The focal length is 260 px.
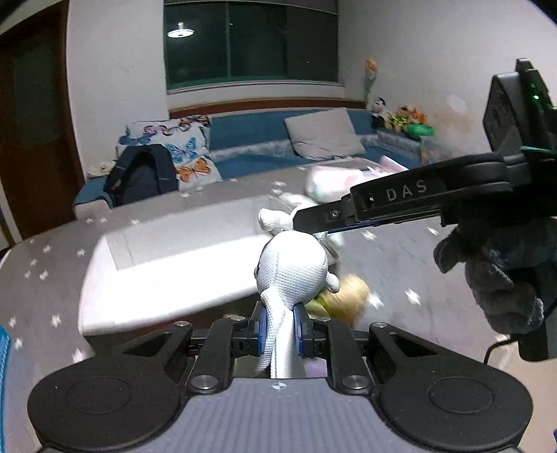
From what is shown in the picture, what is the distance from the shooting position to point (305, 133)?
1.902 m

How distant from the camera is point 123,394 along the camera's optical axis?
1.87 inches

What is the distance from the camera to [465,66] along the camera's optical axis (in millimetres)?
1263

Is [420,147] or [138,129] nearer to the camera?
[138,129]

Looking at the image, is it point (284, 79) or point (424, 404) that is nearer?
point (424, 404)

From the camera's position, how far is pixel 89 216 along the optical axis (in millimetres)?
523

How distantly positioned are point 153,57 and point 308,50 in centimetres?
178.7

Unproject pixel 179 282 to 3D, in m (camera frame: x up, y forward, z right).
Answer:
(-0.051, 0.330, -0.137)

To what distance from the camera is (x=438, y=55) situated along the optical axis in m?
1.429

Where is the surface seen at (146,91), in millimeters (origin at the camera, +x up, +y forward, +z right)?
(1118, 1462, -990)

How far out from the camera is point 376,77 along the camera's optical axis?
2136 mm

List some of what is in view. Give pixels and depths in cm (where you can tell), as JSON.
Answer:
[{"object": "table", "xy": [52, 278]}, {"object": "container", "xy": [173, 265], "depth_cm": 36.1}, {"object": "white plush toy", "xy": [292, 269], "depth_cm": 13.8}]

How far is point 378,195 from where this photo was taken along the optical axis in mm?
121

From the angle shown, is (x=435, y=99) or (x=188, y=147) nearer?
(x=188, y=147)

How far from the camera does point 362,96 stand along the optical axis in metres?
2.411

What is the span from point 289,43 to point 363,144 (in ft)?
4.736

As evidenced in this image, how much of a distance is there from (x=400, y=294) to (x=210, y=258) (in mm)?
271

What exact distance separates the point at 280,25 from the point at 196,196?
2.684 metres
